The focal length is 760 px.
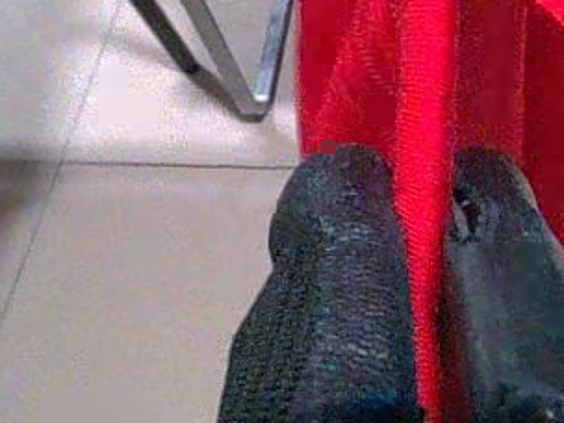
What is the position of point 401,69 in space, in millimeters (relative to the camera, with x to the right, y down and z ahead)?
(12, -15, 75)

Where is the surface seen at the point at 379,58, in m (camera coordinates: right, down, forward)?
(0.012, -0.019, 0.092)

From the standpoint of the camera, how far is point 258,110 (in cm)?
106.9

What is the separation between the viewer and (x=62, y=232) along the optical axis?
3.589ft

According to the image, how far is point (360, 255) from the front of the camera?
6.7 centimetres

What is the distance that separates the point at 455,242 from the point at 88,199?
3.534ft

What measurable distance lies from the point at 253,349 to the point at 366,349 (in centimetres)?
1.0

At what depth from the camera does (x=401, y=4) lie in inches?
3.11

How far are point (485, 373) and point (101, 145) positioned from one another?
3.713 feet

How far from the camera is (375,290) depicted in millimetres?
64

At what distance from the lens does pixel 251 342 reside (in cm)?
6.6

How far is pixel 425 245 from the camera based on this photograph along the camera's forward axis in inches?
2.80

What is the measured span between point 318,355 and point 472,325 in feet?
0.04

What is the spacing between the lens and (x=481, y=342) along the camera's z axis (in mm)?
60

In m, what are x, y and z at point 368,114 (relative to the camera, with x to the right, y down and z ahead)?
(0.012, -0.014, 0.103)

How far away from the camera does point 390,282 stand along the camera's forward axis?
66 mm
